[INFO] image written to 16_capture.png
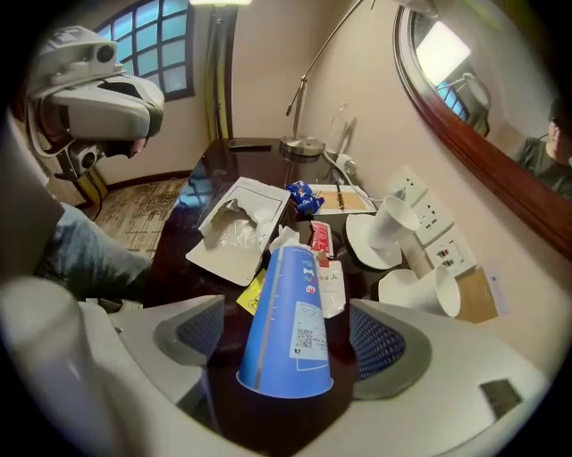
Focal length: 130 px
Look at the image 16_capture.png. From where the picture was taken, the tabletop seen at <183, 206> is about 10.7 in away.
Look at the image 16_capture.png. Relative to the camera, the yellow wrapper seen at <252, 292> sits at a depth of 7.6 in.
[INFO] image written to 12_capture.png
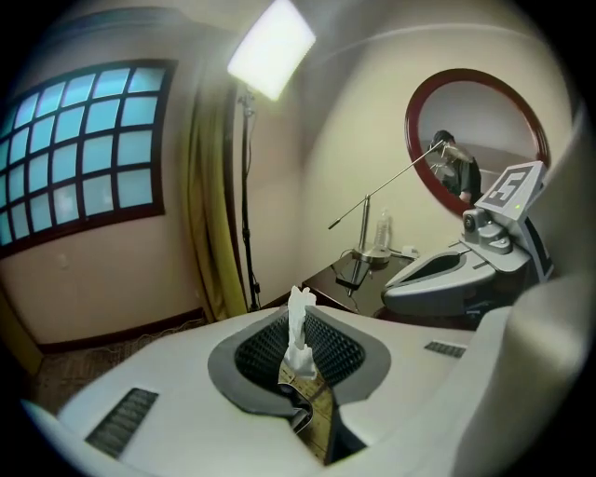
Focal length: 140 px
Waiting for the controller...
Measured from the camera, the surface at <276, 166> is 37.0 in away.
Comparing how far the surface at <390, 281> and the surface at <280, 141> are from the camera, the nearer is the surface at <390, 281>.
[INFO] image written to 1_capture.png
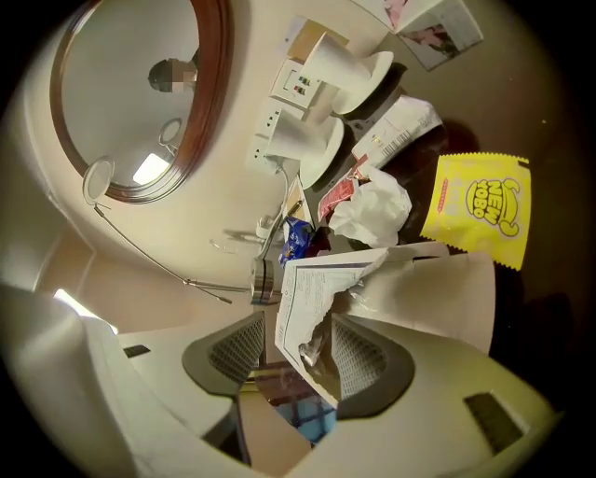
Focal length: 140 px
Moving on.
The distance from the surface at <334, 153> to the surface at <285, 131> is 3.4 in.
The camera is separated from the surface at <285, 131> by 7.1 in.
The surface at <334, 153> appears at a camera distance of 8.1 in.
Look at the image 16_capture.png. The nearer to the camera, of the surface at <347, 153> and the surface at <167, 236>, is the surface at <167, 236>.
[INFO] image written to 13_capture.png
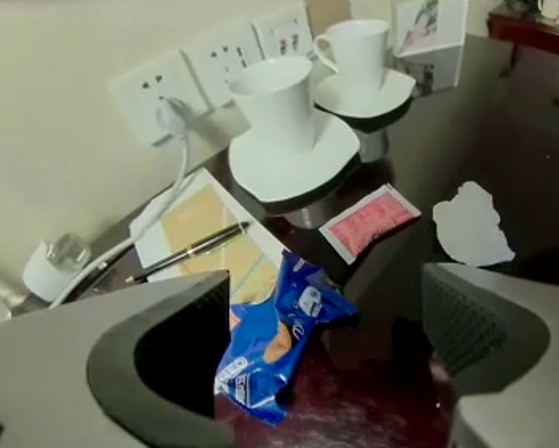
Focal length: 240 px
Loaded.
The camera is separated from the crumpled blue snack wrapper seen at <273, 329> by 6.0 in.
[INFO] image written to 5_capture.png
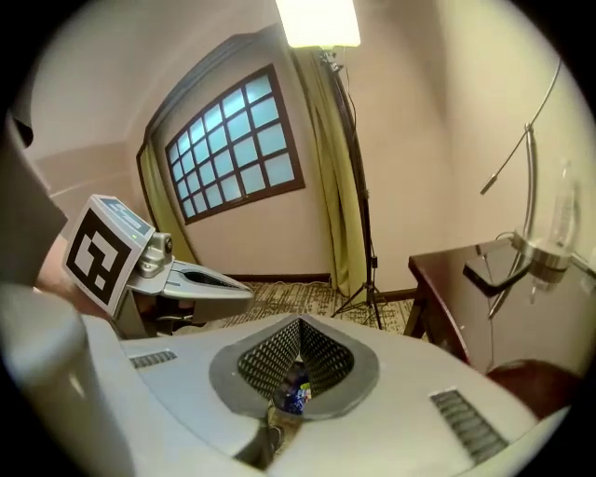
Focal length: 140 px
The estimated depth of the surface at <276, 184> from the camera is 44.4 in.
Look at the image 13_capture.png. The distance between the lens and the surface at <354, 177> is 9.0 in.
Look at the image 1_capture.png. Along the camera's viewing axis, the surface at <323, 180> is 9.3 in out.
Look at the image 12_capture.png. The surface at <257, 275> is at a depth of 41.3 in.
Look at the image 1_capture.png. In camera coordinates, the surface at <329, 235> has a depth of 7.6 in.
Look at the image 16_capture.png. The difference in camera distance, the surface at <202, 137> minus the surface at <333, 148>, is 21.3 in.
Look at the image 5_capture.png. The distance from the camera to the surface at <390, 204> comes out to 29.0 in.
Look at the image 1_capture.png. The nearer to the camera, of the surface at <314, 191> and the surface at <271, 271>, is the surface at <314, 191>.
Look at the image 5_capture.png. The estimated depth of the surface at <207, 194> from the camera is 54.2 in.
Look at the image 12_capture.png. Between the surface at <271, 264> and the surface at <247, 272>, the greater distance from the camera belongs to the surface at <271, 264>.
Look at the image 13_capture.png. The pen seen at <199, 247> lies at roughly 9.1 in from the camera.
